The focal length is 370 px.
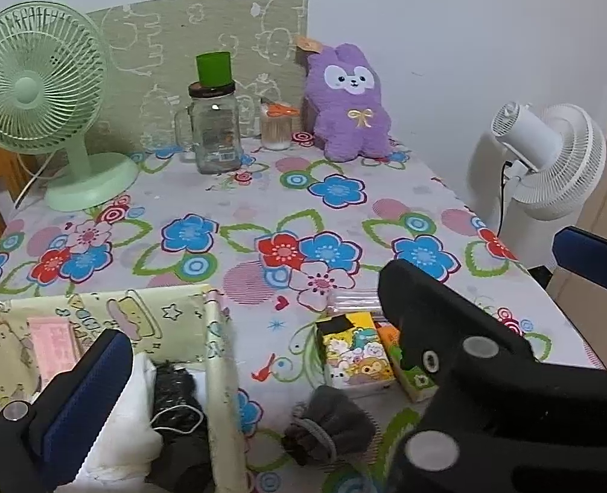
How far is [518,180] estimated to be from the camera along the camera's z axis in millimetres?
738

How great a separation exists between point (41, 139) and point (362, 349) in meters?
0.466

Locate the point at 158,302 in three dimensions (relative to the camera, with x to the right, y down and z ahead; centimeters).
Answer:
(-9.9, 3.9, 24.2)

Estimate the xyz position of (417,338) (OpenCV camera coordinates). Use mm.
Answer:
(26, 21, 81)

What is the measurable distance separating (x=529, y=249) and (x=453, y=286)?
109.1 centimetres

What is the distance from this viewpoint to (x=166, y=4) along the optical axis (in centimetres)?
50.1

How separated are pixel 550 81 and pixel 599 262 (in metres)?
0.976

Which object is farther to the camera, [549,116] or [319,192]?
[549,116]

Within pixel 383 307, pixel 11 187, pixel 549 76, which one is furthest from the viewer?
pixel 549 76

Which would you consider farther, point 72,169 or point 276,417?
point 72,169

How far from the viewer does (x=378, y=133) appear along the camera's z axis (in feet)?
1.966

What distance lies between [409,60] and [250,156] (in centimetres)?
39.0

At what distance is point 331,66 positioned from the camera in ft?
1.928

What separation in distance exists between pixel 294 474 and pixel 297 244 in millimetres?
264

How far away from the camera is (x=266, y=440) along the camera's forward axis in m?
0.254

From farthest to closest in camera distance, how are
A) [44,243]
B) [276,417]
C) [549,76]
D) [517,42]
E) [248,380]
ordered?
[549,76], [517,42], [44,243], [248,380], [276,417]

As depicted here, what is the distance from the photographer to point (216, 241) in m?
0.440

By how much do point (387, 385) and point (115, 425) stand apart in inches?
7.98

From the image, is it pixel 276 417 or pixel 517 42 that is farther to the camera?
pixel 517 42

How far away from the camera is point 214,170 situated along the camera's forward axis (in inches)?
22.38

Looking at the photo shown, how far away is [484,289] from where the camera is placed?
378mm

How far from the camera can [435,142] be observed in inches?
32.10

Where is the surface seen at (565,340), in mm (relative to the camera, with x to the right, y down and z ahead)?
(277, 103, 313)
